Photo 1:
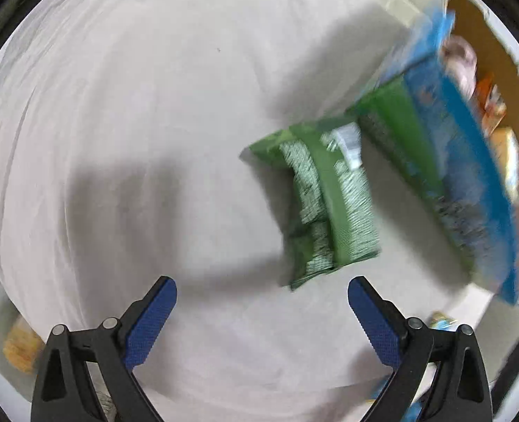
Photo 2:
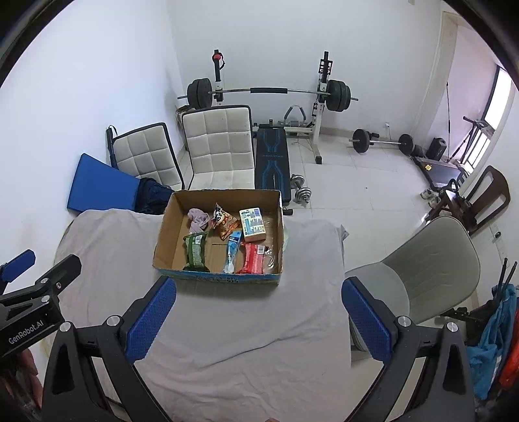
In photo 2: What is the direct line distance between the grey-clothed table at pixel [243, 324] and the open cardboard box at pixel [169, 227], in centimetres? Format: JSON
{"value_cm": 35.7}
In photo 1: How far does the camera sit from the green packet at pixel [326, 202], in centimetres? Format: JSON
{"value_cm": 12.3}
